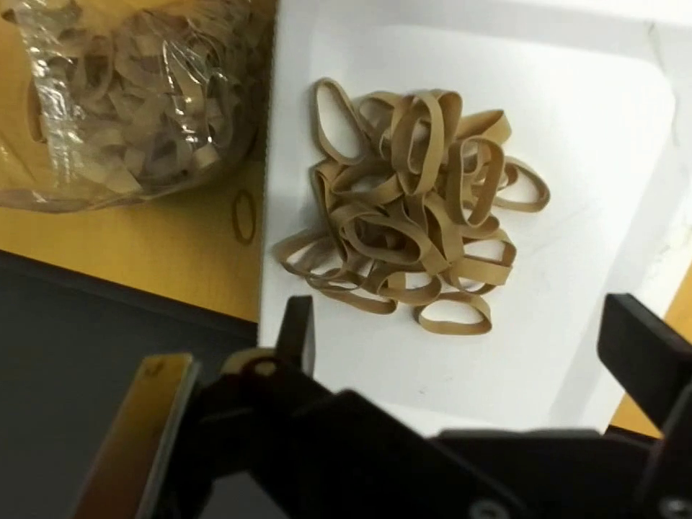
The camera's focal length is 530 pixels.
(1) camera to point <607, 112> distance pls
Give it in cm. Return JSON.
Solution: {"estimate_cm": 28.7}
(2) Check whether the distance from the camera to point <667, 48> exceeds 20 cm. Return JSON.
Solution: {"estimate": true}
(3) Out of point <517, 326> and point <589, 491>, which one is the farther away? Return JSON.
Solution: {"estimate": "point <517, 326>"}
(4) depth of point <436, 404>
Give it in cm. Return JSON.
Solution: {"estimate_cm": 41.1}
